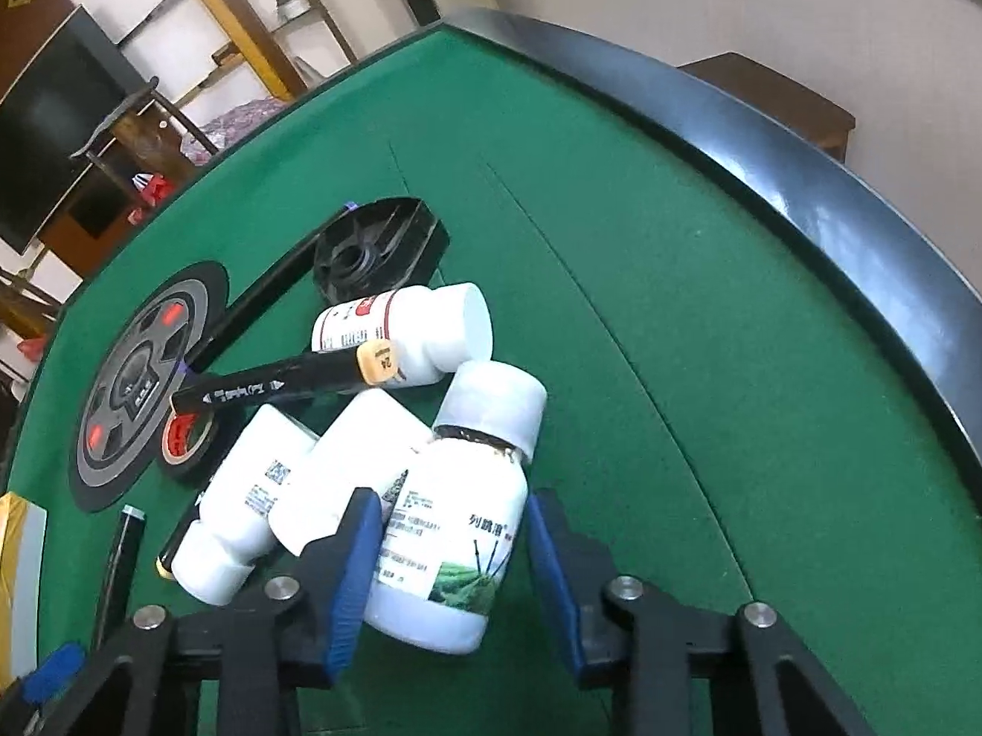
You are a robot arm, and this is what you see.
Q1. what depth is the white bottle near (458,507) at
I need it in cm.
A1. Roughly 11cm.

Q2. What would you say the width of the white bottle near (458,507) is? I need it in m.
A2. It's about 0.03m across.

